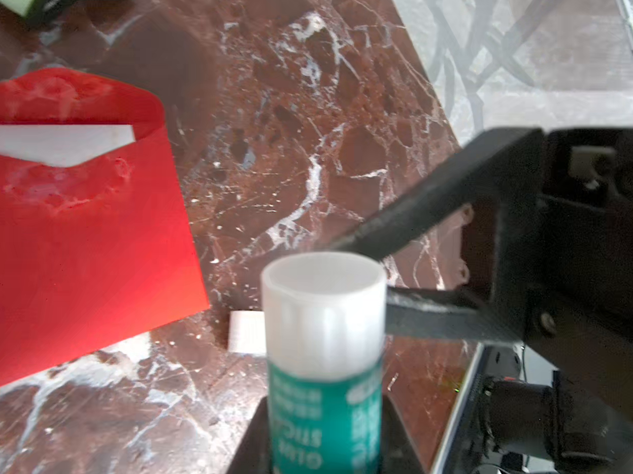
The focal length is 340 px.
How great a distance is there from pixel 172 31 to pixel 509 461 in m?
0.494

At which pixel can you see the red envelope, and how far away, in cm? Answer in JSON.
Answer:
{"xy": [43, 233], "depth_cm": 16.6}

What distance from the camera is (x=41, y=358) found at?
16.0 centimetres

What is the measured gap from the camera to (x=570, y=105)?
455 mm

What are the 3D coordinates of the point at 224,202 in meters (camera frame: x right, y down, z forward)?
(-0.062, -0.022, 0.232)

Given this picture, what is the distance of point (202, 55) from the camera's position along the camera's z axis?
0.241 m

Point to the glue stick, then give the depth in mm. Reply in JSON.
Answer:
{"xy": [326, 339], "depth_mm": 56}

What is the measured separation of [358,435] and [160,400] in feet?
0.534

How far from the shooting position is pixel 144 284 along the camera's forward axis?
0.626ft

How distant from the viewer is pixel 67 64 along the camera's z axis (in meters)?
0.187

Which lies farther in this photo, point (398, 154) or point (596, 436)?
point (398, 154)

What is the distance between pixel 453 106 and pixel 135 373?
55.2 cm

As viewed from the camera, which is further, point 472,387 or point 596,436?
point 472,387

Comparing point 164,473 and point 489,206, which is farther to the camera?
point 164,473

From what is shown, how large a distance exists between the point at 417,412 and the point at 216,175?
0.261 m

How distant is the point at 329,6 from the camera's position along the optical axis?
1.137 ft

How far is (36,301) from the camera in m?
0.161

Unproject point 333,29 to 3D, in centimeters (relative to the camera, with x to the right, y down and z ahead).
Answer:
(1.8, -20.1, 34.3)

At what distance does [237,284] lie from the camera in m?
0.228
